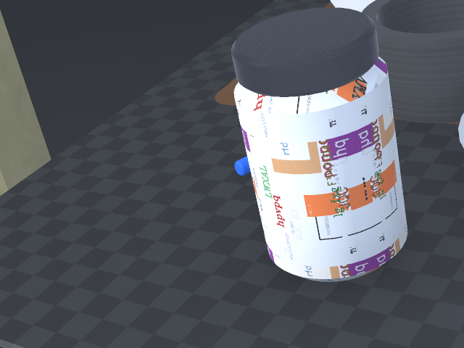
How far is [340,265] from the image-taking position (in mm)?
353

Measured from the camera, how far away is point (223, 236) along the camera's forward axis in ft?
1.355

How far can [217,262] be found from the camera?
395mm

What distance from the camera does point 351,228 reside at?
1.134 feet

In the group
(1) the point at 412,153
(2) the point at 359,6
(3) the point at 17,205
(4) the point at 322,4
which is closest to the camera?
(1) the point at 412,153

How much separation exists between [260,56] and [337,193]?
0.201ft

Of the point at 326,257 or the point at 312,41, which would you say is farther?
the point at 326,257

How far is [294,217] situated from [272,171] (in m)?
0.022

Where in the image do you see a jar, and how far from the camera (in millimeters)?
[321, 142], 326 millimeters

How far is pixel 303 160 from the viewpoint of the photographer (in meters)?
0.331

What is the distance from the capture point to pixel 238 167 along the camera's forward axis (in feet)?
1.502

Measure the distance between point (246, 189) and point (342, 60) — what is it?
14.4 centimetres

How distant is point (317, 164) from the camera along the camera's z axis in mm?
331

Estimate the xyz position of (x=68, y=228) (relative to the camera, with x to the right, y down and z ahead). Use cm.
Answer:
(-8.5, 2.8, 45.0)

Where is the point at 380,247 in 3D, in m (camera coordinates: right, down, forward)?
(0.061, 0.030, 0.355)

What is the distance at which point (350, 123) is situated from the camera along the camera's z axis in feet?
1.067

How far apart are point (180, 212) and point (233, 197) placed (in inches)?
1.10

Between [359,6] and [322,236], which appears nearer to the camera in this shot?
[322,236]
